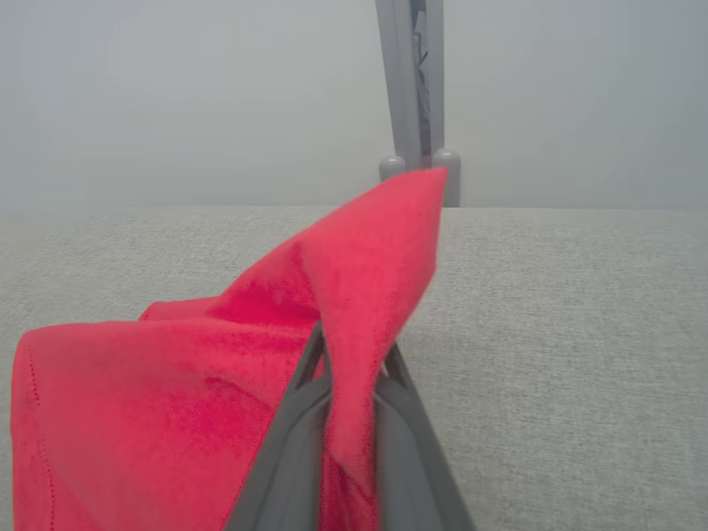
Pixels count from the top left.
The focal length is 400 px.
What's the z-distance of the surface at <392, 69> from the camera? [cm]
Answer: 48.3 centimeters
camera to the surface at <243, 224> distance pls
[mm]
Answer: 322 millimeters
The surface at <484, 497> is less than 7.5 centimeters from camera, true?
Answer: no
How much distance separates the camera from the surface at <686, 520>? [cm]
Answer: 13.7 centimeters
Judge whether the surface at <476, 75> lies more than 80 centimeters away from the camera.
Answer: no
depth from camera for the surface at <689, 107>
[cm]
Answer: 44.0 centimeters
